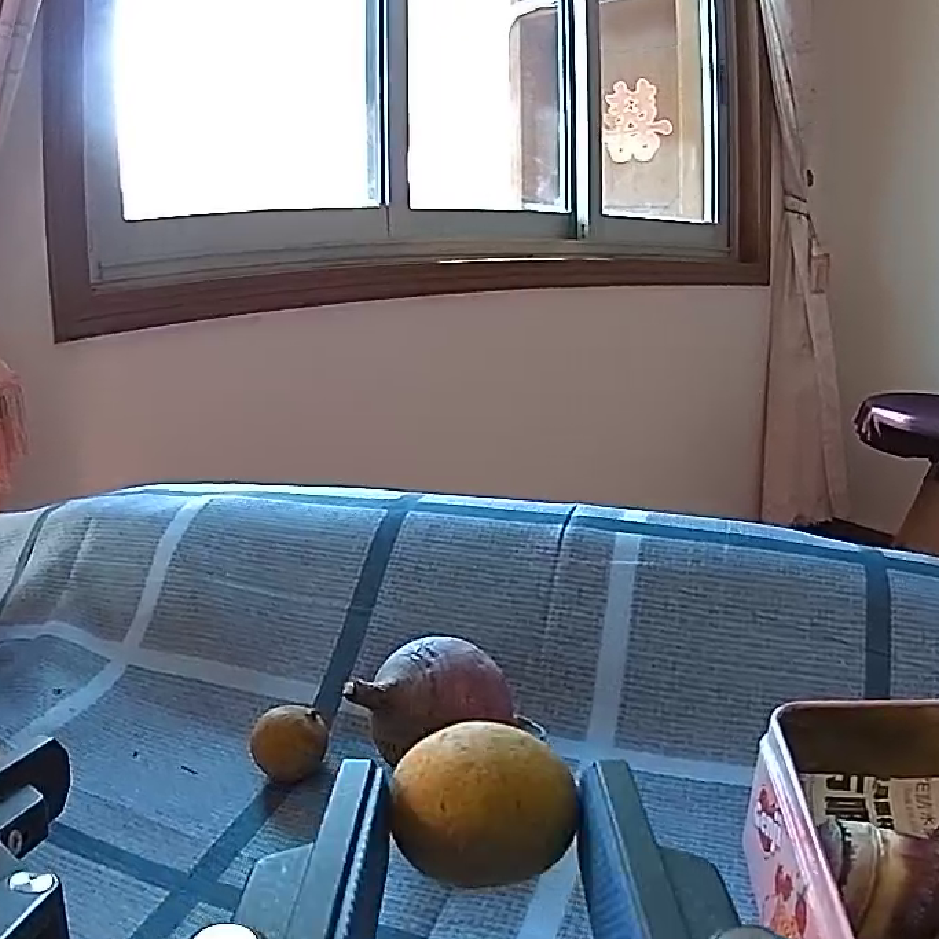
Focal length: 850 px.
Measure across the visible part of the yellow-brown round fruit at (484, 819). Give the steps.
Actual size ~ 2.4 cm
Edges: (484, 721), (484, 886)
Size in the image = 886 - 721 = 165 px
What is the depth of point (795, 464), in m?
2.262
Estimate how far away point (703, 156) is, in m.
2.005
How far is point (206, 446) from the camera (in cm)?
121.1
